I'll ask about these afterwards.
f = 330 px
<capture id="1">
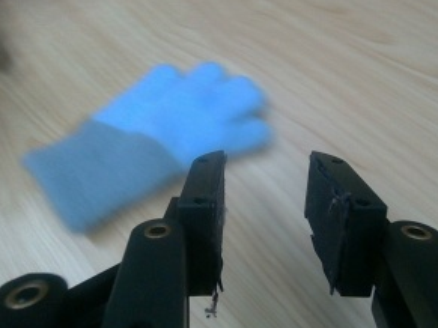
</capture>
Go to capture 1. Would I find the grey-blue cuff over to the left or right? Left.
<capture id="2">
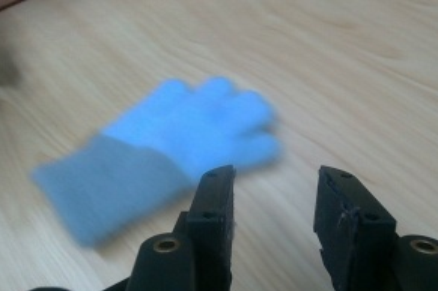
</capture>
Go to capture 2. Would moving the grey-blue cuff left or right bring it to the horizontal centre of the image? Right.
